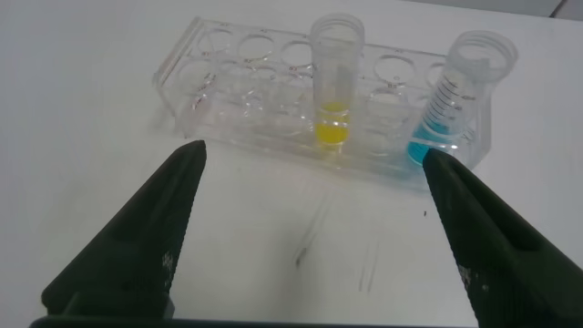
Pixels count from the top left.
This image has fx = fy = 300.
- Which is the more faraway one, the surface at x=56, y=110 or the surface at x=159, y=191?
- The surface at x=56, y=110
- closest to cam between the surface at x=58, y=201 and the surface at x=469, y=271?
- The surface at x=469, y=271
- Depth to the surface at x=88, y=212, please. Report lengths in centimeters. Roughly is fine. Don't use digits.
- Twenty-six centimetres
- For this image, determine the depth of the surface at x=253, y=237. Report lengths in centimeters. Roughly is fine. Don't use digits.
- Twenty-four centimetres
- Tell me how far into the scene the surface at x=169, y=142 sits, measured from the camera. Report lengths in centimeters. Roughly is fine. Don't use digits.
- Twenty-eight centimetres
